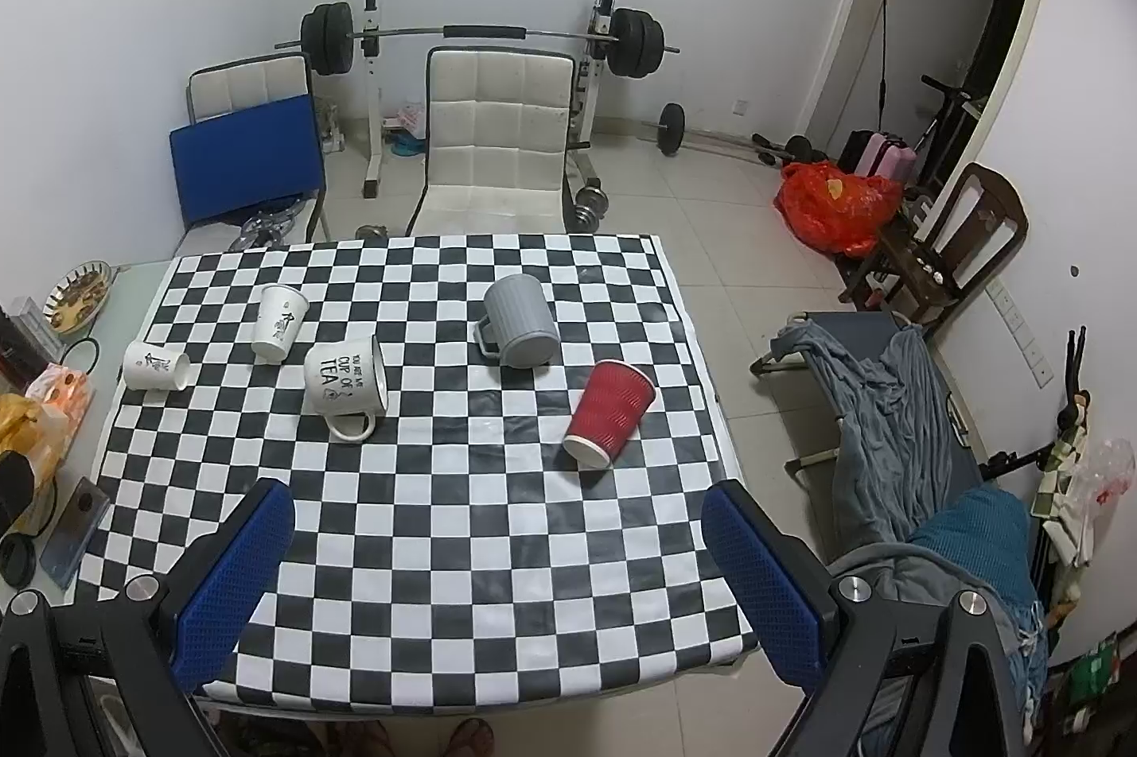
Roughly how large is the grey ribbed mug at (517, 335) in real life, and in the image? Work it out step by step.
Physical size ~ 12.7 cm
Endpoints: (496, 280), (530, 369)
Size in pixels = sqrt((530 - 496)**2 + (369 - 280)**2) = 95 px
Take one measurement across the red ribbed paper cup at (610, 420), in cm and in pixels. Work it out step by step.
Physical size ~ 7.6 cm
Endpoints: (578, 404), (634, 432)
Size in pixels = sqrt((634 - 578)**2 + (432 - 404)**2) = 63 px
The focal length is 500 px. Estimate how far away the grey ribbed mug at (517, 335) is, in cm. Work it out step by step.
Distance = focal length * physical size / size in pixels = 500 * 12.7 / 95 = 66.8 cm
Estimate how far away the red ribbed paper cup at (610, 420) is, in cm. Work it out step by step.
Distance = focal length * physical size / size in pixels = 500 * 7.6 / 63 = 60.3 cm
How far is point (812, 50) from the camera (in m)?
2.079
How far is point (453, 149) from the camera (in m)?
1.342
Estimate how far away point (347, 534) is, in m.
0.515
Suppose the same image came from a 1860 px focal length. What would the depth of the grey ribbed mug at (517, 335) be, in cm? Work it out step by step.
Distance = focal length * physical size / size in pixels = 1860 * 12.7 / 95 = 248.7 cm
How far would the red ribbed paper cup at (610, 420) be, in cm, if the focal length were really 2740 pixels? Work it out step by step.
Distance = focal length * physical size / size in pixels = 2740 * 7.6 / 63 = 330.5 cm
